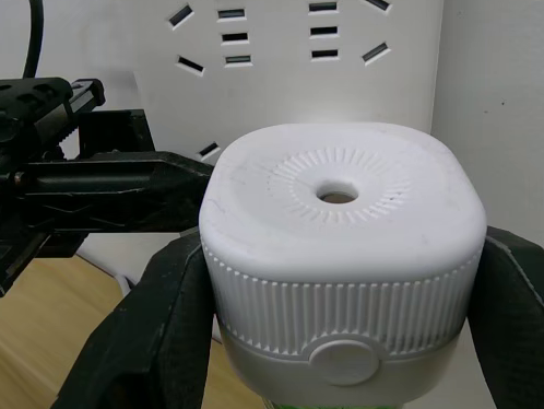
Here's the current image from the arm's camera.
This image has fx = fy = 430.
If I drew a straight line from the surface at 334,302 to the surface at 30,360, how long would it be? Roughly is fine. Spell it out.
=> Forty-one centimetres
If I drew a straight line from the surface at 247,283 to the surface at 72,187, how long would it be? Roughly is fine. Spell it out.
=> Nine centimetres
If I drew a straight line from the surface at 409,159 to the surface at 429,67, how long would it be? Roughly is fine. Spell it out.
=> Four centimetres
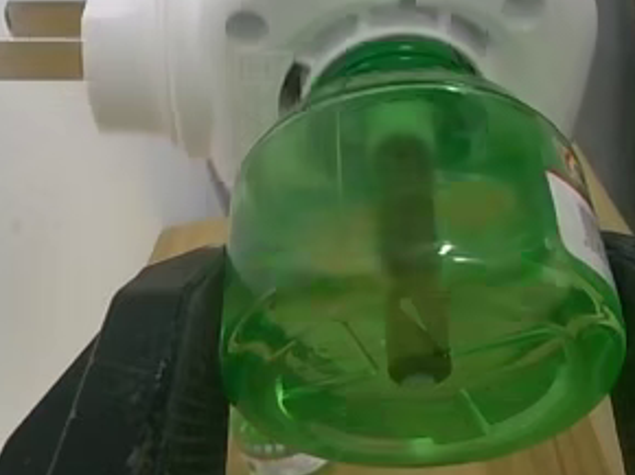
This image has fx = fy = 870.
If I drew a straight line from the surface at 167,300 to the surface at 419,5, how long would it be? Roughly is fine. Spell it out.
=> Five centimetres
If I drew a straight line from the surface at 353,5 to the surface at 141,373, how long would it be? Roughly is fine. Spell it out.
=> Five centimetres
If I drew a straight line from the surface at 73,395 to the surface at 202,90, how long would it be? Roughly is fine. Spell it out.
=> Five centimetres
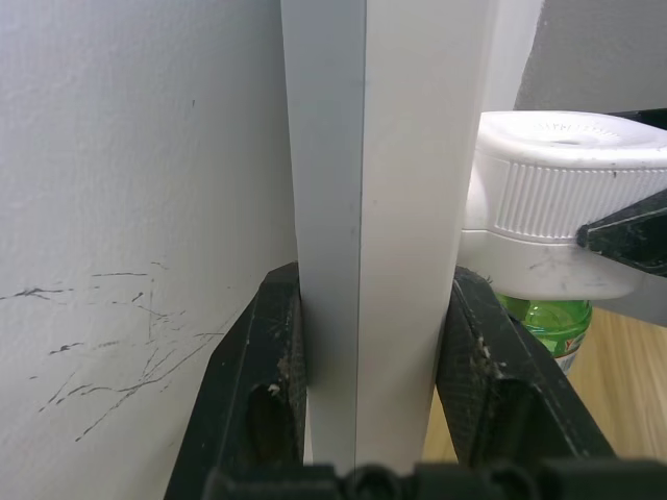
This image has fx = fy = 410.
If I drew a straight line from the surface at 130,326 to the surface at 488,455, how long would it be? Roughly is fine. Spell it out.
=> Ten centimetres
If I drew a straight line from the surface at 55,106 to the surface at 300,120, how long would it be? Roughly is fine. Spell it out.
=> Six centimetres
If I drew a straight line from the surface at 136,24 to the surface at 118,291, how long would it be? Roughly is fine. Spell it out.
=> Seven centimetres
